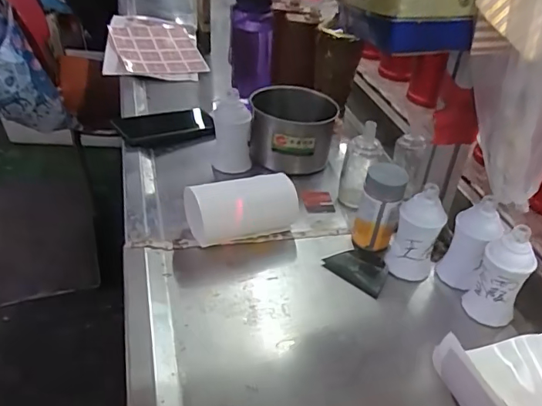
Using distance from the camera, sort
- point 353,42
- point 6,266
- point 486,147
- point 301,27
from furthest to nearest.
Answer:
point 6,266
point 301,27
point 353,42
point 486,147

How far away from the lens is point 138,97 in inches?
42.39

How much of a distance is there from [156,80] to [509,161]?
773 mm

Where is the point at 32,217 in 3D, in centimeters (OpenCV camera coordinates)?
(-74.6, 5.6, 162.8)

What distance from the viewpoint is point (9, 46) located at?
3.906ft

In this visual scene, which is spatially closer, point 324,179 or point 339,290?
point 339,290

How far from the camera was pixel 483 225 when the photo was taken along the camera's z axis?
1.743 ft

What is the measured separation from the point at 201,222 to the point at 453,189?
331 millimetres

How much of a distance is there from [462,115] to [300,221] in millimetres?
243

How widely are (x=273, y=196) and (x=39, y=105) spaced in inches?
35.39

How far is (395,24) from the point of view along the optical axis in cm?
43.5

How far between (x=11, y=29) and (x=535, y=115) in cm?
114.6

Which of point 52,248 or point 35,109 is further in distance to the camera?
point 52,248

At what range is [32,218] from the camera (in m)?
1.62

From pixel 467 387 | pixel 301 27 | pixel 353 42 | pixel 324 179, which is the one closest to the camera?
pixel 467 387

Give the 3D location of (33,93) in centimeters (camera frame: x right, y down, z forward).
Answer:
(-56.7, -25.7, 128.1)

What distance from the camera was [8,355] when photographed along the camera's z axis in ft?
3.86

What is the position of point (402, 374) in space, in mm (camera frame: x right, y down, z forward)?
(173, 227, 596)

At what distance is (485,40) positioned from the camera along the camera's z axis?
444 mm

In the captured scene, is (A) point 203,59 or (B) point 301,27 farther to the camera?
(A) point 203,59

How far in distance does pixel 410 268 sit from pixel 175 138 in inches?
17.86

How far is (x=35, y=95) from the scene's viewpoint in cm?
128.9

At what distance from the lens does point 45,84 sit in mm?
1319
